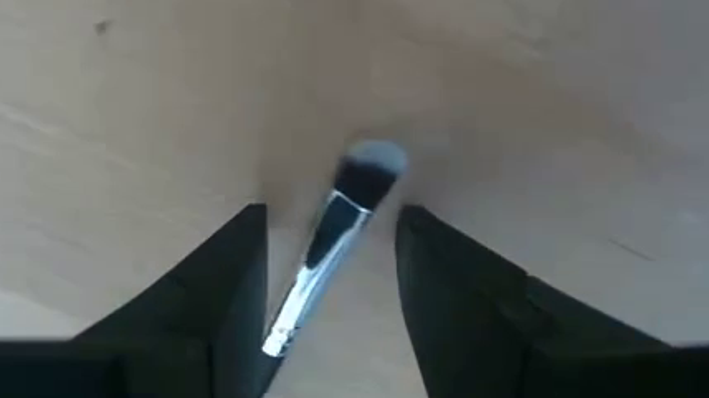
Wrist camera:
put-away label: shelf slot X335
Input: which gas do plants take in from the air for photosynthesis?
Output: carbon dioxide
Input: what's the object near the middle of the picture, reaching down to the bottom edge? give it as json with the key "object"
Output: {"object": "brush"}
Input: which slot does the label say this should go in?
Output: it should go in shelf slot X335.
Input: From the tips of the fingers, how far is it to the brush at pixel x=344, y=208? A rough figure will do.
Output: Distance is 6 mm.
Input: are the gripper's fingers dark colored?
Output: yes, they are
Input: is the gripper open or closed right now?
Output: it's open
